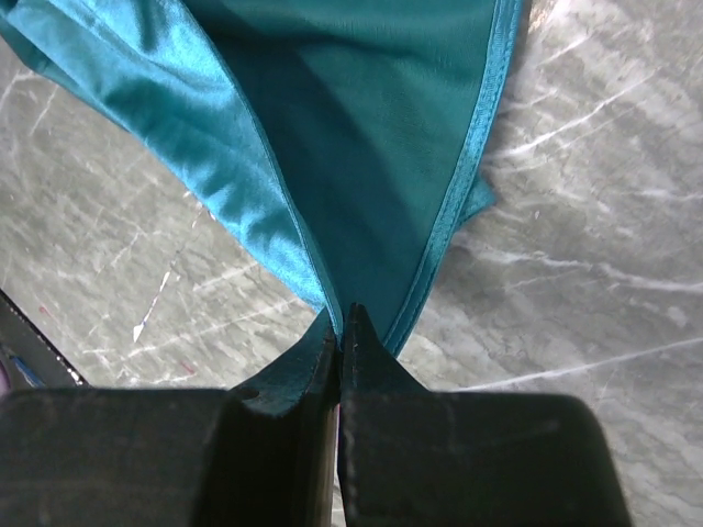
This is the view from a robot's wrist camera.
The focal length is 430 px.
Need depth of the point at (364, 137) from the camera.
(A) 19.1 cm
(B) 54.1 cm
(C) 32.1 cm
(A) 19.1 cm
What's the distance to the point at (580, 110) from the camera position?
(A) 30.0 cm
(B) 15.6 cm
(B) 15.6 cm
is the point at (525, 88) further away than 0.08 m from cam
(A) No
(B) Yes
(B) Yes
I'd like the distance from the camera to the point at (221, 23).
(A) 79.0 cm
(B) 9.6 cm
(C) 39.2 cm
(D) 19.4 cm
(D) 19.4 cm
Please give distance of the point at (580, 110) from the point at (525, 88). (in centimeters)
2.1 cm
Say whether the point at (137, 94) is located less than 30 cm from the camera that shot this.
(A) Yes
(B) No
(A) Yes
